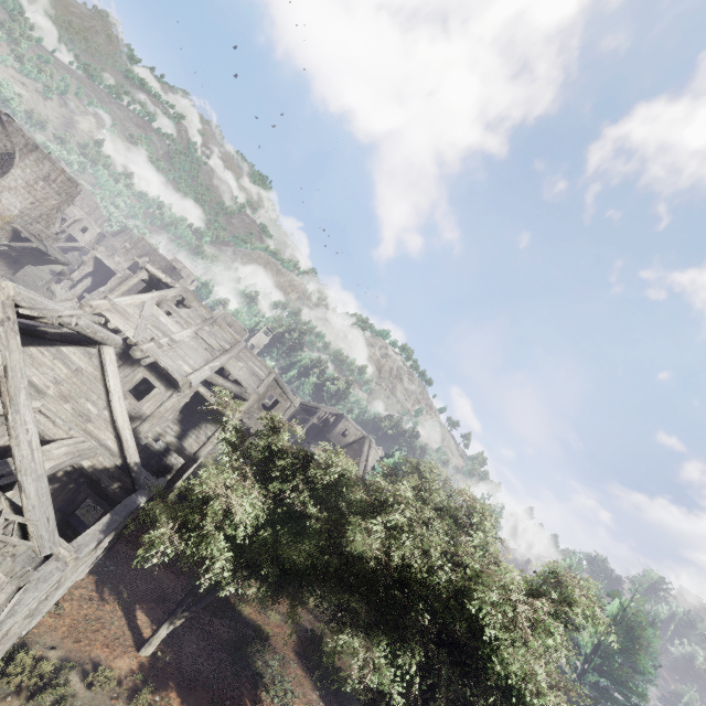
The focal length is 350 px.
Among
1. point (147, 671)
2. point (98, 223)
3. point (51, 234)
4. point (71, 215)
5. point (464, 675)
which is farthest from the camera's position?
point (98, 223)

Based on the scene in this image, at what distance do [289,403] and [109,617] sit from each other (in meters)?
12.2

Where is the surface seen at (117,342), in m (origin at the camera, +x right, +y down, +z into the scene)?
(-7.95, -0.35, 11.91)

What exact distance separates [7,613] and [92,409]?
689cm

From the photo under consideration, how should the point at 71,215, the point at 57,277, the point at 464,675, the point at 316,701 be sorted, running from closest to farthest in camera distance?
the point at 464,675 → the point at 316,701 → the point at 57,277 → the point at 71,215

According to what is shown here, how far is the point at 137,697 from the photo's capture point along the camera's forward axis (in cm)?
866

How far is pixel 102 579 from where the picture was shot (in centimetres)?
1184

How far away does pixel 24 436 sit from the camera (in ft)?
23.0

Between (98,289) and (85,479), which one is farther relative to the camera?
(98,289)

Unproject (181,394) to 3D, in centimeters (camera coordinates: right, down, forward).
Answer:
(-748, 180, 1540)

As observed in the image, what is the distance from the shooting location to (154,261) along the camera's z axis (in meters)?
47.8

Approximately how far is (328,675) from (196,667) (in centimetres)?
577

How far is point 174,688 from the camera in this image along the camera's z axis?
9312mm

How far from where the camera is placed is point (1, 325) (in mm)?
7047

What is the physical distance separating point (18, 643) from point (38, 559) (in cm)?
406

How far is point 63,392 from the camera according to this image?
11289mm

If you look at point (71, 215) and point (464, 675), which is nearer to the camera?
point (464, 675)

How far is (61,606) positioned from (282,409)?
12354 millimetres

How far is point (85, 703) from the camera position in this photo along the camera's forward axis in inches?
317

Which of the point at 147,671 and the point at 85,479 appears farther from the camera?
the point at 85,479

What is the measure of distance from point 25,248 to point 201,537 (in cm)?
2863

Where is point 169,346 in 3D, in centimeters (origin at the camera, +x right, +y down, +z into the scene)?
(-825, -27, 1586)

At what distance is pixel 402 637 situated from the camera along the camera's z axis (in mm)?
7883
